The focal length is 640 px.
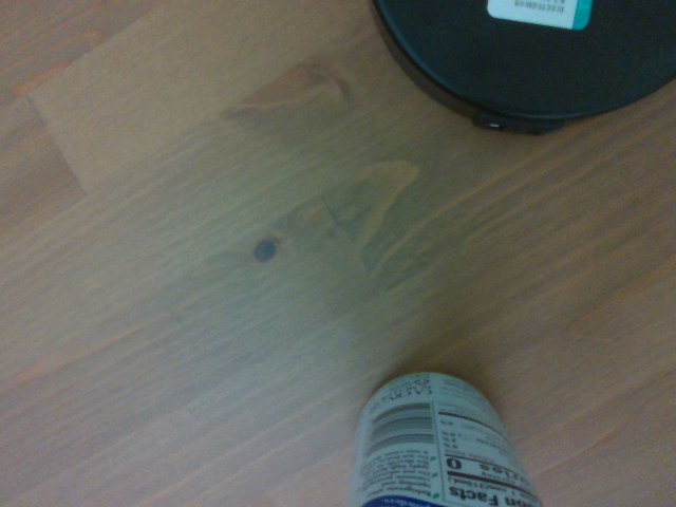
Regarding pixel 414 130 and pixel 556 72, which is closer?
pixel 556 72

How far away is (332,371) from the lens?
10.10 inches

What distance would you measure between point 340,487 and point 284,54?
0.17 meters

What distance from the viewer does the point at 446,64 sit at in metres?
0.22

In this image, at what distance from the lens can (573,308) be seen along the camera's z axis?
24.9cm

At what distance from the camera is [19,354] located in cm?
26.2

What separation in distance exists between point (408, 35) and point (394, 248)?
0.08 metres

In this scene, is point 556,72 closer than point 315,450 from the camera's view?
Yes

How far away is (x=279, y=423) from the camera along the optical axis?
260 mm

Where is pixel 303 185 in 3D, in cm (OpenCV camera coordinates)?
(-1.4, -2.4, 25.0)

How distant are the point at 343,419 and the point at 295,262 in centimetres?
6.7

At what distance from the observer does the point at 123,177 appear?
25.3cm

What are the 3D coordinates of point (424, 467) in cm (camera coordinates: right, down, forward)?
(2.3, 5.9, 17.3)

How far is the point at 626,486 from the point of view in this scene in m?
0.26

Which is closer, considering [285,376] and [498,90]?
[498,90]

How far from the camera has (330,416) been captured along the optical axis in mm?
258

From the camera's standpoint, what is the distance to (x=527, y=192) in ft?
0.81

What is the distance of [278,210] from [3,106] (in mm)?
114

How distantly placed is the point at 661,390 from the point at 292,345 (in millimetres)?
145

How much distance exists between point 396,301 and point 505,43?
10.2 centimetres

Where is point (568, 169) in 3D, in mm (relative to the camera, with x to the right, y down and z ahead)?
(87, -30, 244)
